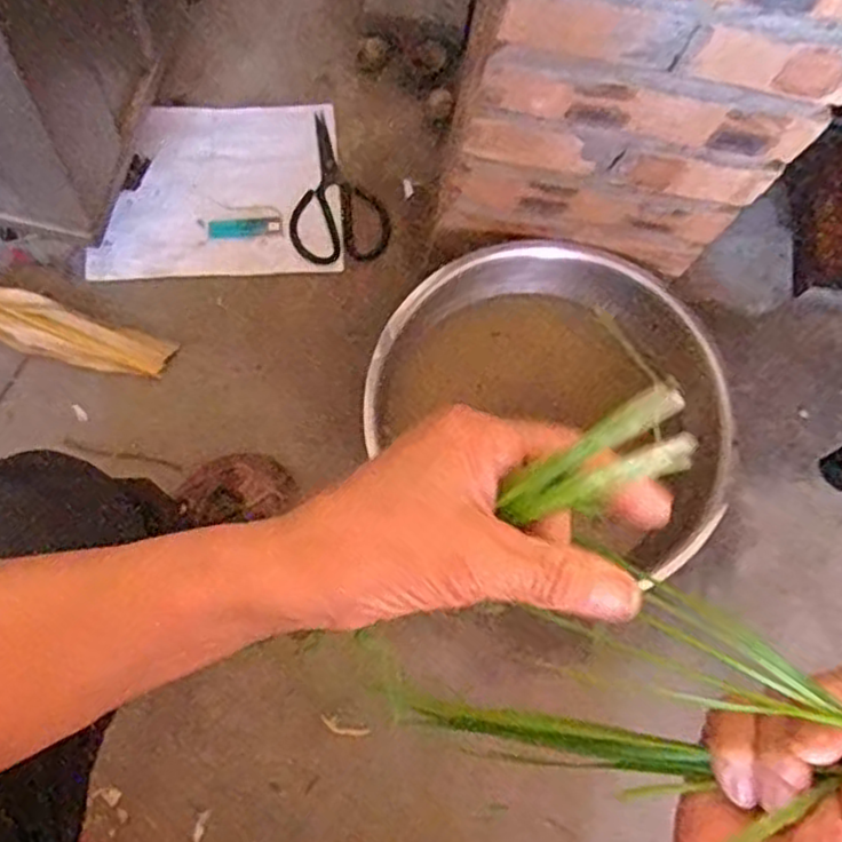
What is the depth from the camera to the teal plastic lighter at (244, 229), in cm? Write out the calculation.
Edges: (206, 230), (282, 226)
Actual size across the view ≈ 8.0 cm
Apparent size = √((282 − 206)² + (230 − 226)²) = 76 px
Focal length ≈ 820 px
Depth = focal length × actual size / apparent size = 820 × 8.0 / 76 = 86.3 cm
